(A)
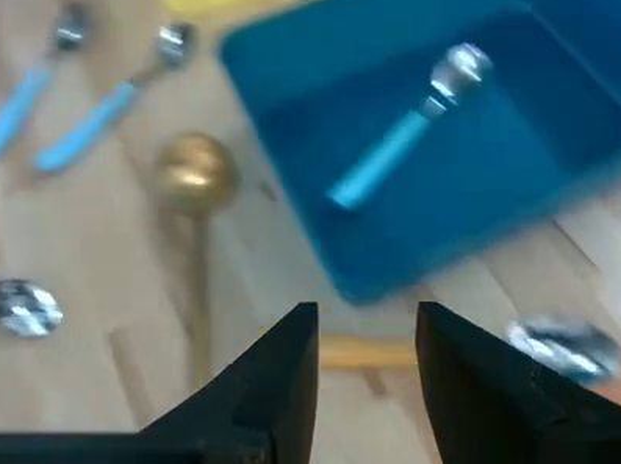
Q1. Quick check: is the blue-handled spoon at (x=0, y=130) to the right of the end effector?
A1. No.

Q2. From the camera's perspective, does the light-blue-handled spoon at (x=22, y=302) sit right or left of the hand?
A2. Left.

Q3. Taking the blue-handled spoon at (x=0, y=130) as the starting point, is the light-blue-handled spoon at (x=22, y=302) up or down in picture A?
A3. Down.

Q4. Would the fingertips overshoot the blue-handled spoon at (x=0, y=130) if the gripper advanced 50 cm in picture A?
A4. Yes.

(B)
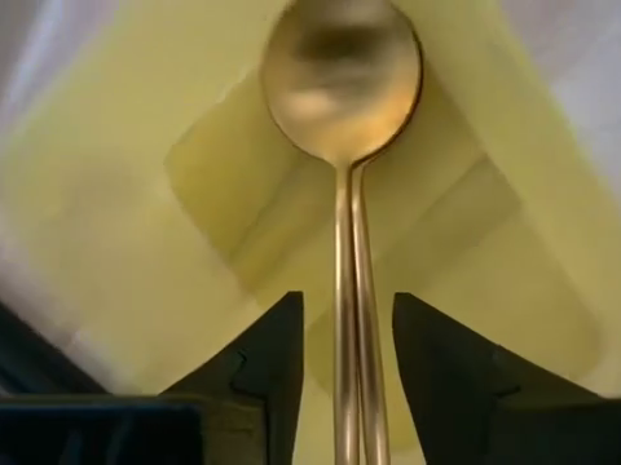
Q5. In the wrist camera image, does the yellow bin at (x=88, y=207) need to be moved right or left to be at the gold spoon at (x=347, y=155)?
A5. Right.

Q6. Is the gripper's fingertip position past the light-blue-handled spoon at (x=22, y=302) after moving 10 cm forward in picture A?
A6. No.

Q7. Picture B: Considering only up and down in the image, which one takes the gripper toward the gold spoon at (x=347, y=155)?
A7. Up.

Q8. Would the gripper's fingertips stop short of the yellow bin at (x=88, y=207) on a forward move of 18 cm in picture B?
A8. No.

